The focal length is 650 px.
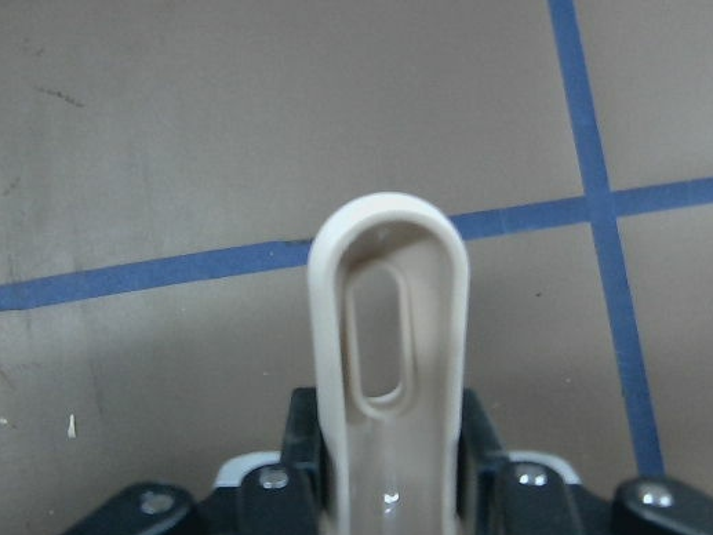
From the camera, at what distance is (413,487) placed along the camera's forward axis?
0.504ft

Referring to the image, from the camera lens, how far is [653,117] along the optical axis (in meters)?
0.243

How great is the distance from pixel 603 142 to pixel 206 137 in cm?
14.6

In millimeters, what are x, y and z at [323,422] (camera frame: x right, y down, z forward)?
(-7, 33, 137)

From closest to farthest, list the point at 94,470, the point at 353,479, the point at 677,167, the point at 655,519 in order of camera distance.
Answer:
the point at 655,519, the point at 353,479, the point at 94,470, the point at 677,167

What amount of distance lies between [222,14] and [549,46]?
0.122 metres

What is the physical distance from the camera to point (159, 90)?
0.232m

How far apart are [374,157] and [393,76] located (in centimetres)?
3.2

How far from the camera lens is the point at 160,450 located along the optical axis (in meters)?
0.222

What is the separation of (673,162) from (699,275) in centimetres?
4.3

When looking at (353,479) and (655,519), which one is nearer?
(655,519)

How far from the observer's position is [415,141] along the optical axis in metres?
0.236

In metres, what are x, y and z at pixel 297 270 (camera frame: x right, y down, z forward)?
(-0.021, 0.001, 0.230)

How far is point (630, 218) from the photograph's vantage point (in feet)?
0.784

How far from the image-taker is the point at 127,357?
0.224 metres

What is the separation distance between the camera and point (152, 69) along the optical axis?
23.2cm

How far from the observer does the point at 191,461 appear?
22.2 cm

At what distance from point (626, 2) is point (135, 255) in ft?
0.675

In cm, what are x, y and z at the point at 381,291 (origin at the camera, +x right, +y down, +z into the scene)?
(0.9, 0.9, 23.0)

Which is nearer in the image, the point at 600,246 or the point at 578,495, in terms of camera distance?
the point at 578,495

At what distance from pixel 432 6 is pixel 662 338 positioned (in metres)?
0.148

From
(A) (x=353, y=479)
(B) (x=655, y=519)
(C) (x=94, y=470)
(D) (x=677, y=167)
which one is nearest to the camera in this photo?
(B) (x=655, y=519)
